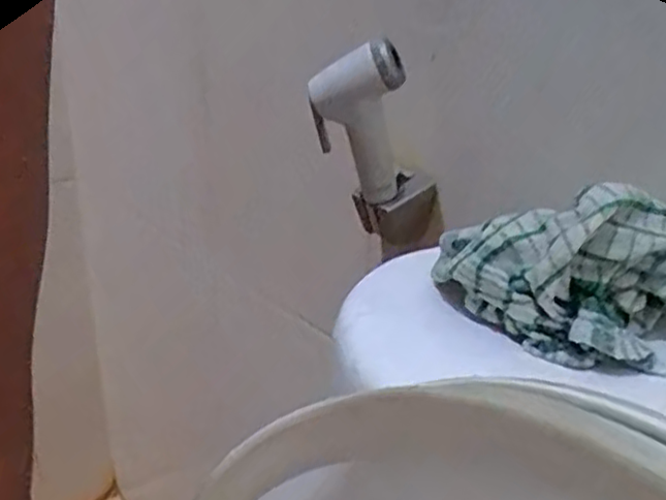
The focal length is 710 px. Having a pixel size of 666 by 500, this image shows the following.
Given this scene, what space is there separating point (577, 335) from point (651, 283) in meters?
0.039

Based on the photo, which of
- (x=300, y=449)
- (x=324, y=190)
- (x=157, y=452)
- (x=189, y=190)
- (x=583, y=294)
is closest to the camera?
(x=300, y=449)

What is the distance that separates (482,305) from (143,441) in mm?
1028

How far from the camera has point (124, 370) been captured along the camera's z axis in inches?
47.97

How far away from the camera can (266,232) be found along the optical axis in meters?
0.701

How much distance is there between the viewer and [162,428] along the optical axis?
1.179 metres

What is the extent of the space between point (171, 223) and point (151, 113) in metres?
0.129

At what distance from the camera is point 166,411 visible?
1.171 meters

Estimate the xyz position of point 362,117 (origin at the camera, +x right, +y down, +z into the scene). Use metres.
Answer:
(0.019, -0.085, 0.453)

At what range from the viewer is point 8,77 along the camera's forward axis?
24.2cm

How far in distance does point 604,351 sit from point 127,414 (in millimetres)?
1086

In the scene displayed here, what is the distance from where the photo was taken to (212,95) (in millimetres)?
719

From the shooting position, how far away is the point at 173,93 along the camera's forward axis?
772 millimetres

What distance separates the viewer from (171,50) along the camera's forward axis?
757mm

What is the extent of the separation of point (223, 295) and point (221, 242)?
0.065 metres

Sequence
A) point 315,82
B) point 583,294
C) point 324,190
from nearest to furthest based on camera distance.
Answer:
point 583,294 < point 315,82 < point 324,190

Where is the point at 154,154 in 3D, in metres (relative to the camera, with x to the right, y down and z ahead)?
(-0.209, -0.112, 0.829)

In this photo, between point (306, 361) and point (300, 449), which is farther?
point (306, 361)

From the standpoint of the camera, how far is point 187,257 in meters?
0.824

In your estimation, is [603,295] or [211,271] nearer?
[603,295]

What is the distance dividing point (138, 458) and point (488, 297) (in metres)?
1.061

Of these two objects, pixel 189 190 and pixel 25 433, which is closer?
pixel 25 433

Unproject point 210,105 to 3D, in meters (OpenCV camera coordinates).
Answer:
(-0.125, -0.147, 0.725)
